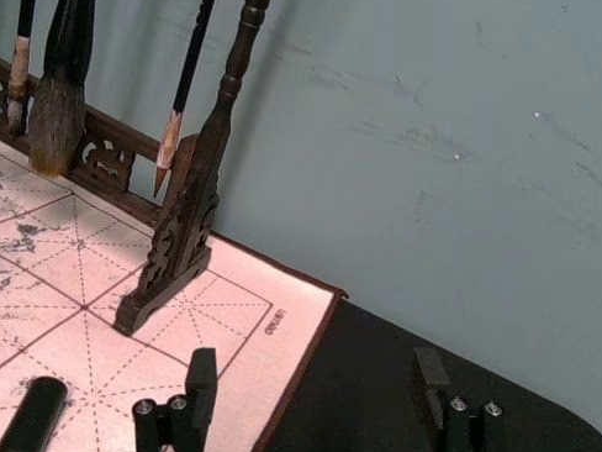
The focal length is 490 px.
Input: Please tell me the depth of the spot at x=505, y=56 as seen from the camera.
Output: Approx. 34.2 cm.
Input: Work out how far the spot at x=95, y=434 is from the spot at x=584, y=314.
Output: Approx. 36.3 cm.
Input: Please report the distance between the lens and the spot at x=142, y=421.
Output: Approx. 13.1 cm.
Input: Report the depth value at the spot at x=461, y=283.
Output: Approx. 40.9 cm.
